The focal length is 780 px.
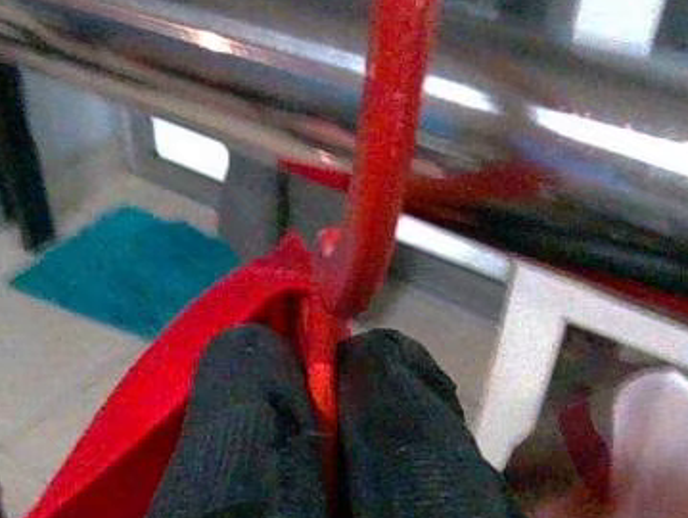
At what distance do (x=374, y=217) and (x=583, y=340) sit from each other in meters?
0.79

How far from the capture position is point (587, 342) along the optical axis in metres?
0.82

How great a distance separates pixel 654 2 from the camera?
2.031 feet

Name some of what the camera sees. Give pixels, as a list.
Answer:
- red hanger (384,83)

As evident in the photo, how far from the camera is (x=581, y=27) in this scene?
650 millimetres

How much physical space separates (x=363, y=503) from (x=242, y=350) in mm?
23

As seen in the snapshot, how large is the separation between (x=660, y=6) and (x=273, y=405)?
63.7cm

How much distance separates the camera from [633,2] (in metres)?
0.62

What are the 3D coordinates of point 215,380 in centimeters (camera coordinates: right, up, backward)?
(-1.3, -1.2, -7.5)

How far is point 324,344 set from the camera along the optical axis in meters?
0.09

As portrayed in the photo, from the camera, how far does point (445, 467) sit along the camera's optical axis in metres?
0.07

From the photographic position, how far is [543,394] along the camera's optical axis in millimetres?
855

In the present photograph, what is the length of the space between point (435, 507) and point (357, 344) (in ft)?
0.09

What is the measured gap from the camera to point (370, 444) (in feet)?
0.23

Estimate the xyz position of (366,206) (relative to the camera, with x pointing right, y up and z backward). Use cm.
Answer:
(0.2, 0.5, -7.3)

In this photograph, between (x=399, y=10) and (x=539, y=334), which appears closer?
(x=399, y=10)
